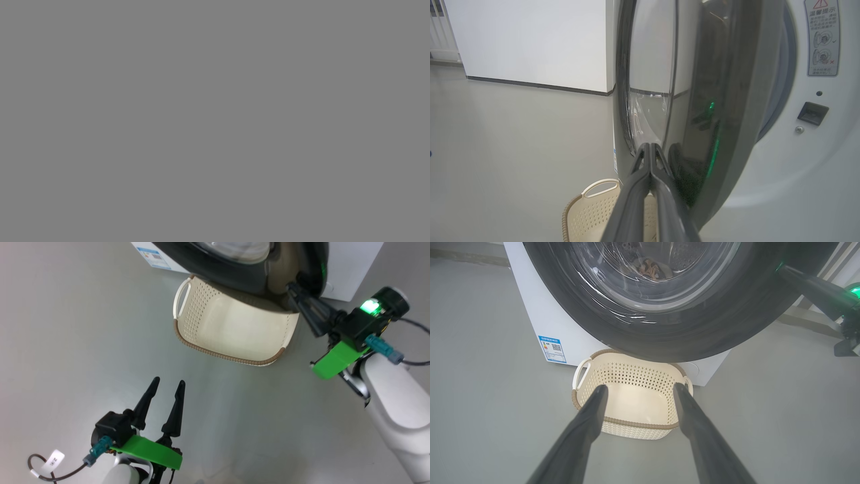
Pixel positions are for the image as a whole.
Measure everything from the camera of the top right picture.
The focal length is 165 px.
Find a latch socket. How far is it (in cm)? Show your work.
Position in the image: (812, 113)
Edge pixels: (809, 123), (816, 104)
Apparent size = √((816 − 809)² + (123 − 104)²) = 20 px
Physical size ≈ 1.9 cm
Depth = focal length × physical size / apparent size = 165 × 1.9 / 20 = 15.7 cm
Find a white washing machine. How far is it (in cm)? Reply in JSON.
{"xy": [799, 168], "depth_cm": 16.5}
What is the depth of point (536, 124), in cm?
95.3
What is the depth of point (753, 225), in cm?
20.4
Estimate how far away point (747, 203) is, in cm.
21.1
